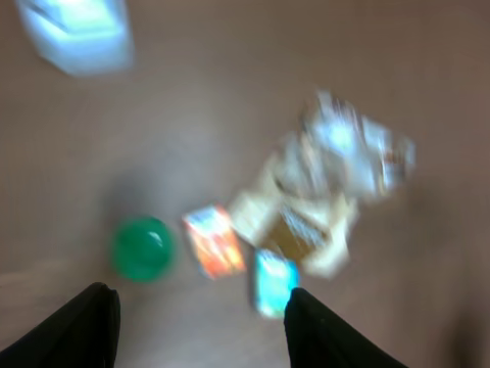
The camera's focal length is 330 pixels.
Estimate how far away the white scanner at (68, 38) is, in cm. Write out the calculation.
True size ≈ 11.2 cm
Edge pixels: (32, 38), (132, 38)
Apparent size = 132 − 32 = 100 px
Distance = focal length × true size / apparent size = 330 × 11.2 / 100 = 37.0 cm
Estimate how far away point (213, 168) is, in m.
0.411
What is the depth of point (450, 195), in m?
0.462
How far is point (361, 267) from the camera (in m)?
0.436
